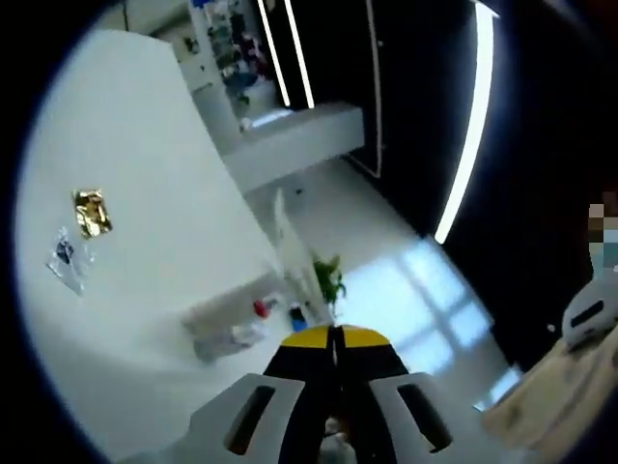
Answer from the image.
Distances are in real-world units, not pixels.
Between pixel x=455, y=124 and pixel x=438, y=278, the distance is 6.3 ft.
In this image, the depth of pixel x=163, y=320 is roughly 0.7 ft.
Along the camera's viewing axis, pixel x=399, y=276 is 7.9 ft out.
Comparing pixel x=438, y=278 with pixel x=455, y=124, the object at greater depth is pixel x=438, y=278.
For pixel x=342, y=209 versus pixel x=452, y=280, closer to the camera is pixel x=452, y=280.
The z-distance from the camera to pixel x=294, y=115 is 8.5 ft.
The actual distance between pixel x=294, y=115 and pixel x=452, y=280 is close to 10.4 ft.
